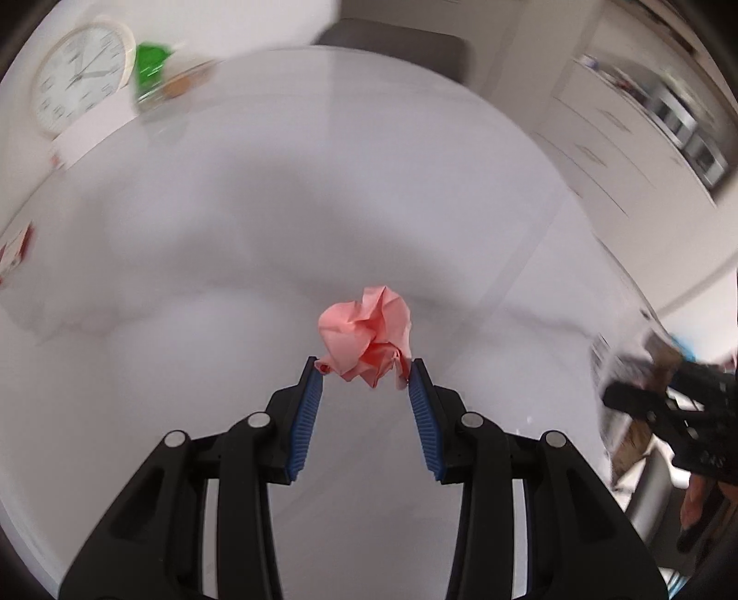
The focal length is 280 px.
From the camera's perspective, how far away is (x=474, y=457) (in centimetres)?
6.4

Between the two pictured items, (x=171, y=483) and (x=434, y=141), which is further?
(x=434, y=141)

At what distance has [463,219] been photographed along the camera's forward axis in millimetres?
287

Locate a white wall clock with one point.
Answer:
(80, 74)

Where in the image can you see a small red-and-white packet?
[16, 249]

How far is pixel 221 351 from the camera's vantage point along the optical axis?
0.656 feet

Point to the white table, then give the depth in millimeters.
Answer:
[207,240], 239 millimeters

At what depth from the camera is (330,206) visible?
0.889ft

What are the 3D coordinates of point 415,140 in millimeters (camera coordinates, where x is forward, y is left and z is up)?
(343, -72, 221)

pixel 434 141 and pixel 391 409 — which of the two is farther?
pixel 434 141

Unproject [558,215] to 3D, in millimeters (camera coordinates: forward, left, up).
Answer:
(324, -278, 122)

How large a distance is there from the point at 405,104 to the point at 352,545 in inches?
22.34

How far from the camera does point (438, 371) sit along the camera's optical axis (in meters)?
0.214

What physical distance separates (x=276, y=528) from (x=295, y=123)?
45.0cm

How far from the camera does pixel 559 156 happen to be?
1.292 m

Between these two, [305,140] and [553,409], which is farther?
[305,140]

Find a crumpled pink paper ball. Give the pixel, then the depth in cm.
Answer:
[366,330], 11.9 cm

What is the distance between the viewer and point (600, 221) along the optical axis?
132.8 cm

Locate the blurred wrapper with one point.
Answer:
(646, 355)

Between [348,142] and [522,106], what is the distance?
1686mm

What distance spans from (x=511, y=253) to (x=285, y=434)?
0.287 m

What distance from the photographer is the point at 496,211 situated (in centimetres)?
30.2
